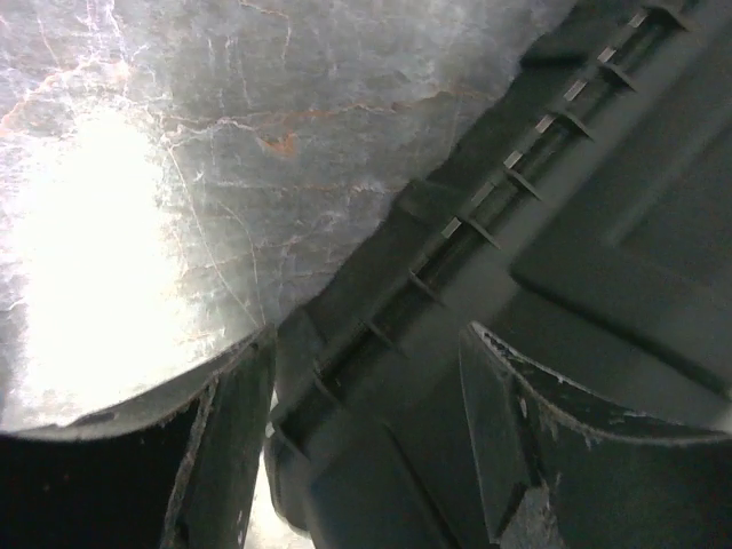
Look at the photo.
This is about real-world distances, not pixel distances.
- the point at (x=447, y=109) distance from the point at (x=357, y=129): 2.4 in
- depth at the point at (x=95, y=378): 10.0 in
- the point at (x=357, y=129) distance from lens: 10.1 in
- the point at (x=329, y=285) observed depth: 10.6 in
